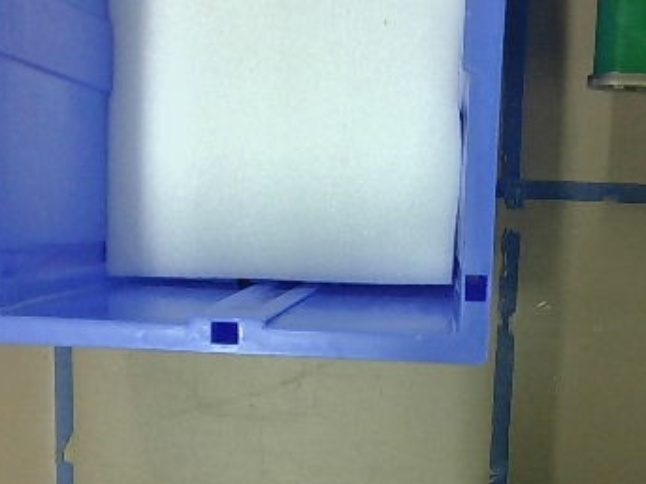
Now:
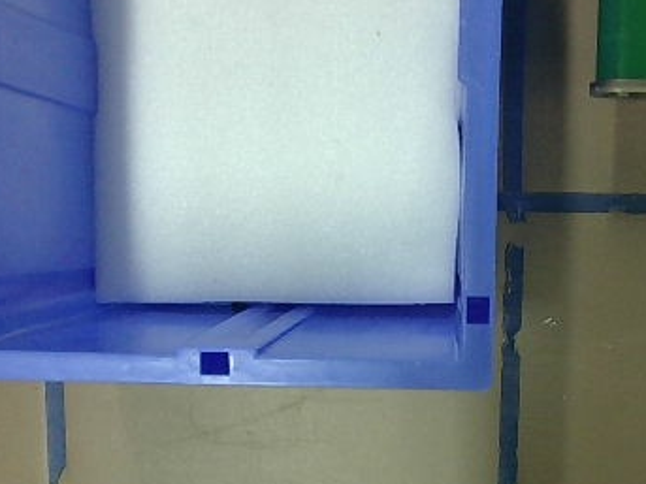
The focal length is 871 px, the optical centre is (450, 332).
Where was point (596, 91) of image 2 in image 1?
[593, 83]
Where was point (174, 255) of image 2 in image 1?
[183, 231]
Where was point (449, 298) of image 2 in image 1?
[447, 279]
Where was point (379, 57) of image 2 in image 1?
[386, 45]
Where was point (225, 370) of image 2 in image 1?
[234, 339]
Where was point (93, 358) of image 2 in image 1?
[108, 325]
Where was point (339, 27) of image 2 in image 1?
[348, 15]
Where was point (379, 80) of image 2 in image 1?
[385, 67]
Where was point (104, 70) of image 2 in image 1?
[120, 51]
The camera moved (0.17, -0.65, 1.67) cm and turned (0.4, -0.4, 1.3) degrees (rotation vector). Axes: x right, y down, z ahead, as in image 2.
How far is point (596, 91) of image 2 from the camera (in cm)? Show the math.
In image 1: (593, 83)
Lens distortion: small
Without the rotation = (593, 83) rotated by (-0.4, 0.4, -1.3) degrees = (593, 86)
Parallax in y = 86 - 91 = -5 px, too small to triangulate
Estimated depth: about 37.7 cm
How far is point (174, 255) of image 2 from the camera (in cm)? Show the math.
In image 1: (183, 231)
Lens distortion: small
Without the rotation = (183, 231) rotated by (-0.4, 0.4, -1.3) degrees = (188, 243)
Parallax in x = 188 - 174 = 14 px
Pixels from centre = 188 - 450 = -262 px
Depth = (focal length * move right - pixels from centre * move ahead) / parallax = (871 * 0.17 - (-262) * 1.67) / 14 = (148.07 - (-437.54)) / 14 = 585.61 / 14 = 41.8 cm
